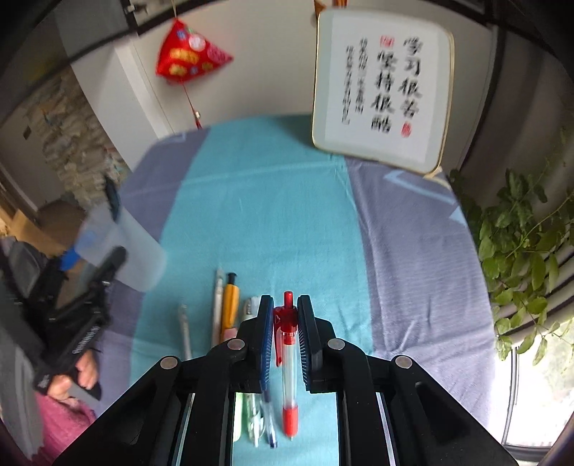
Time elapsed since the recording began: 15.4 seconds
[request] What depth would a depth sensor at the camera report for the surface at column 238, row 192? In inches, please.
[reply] The depth is 11.3in.
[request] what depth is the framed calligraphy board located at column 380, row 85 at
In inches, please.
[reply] Roughly 8.6in from the viewpoint.
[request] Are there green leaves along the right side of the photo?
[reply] Yes, there are.
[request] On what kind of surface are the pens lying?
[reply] They are lying on a surface covered in broad bands of teal and greyish purple.
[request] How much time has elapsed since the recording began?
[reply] 15.4 seconds
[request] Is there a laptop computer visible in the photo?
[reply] No, there is no laptop computer visible in the photo.
